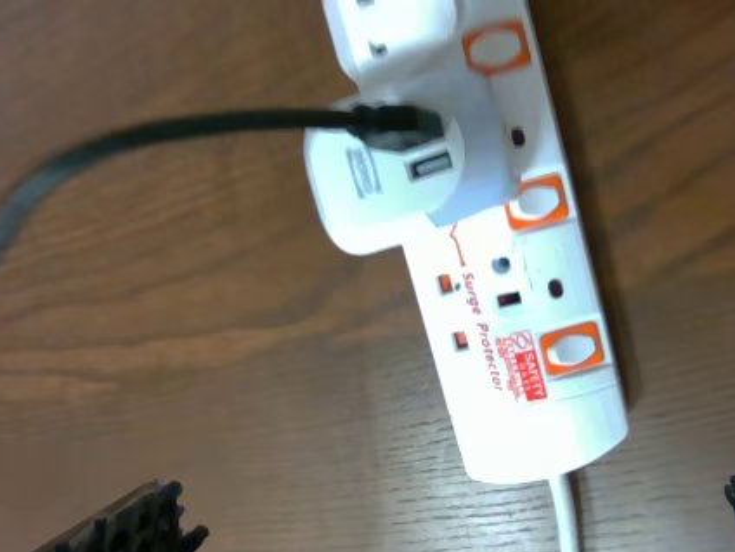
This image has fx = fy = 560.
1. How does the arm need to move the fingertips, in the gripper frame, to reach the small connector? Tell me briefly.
Estimate: 11 mm left, 53 mm up and 76 mm forward.
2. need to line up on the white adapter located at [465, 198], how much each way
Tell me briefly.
8 mm right and 31 mm up.
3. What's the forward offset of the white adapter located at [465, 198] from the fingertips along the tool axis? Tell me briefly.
That'd be 98 mm.
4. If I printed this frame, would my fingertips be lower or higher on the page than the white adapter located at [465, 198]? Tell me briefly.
The fingertips are lower in the frame.
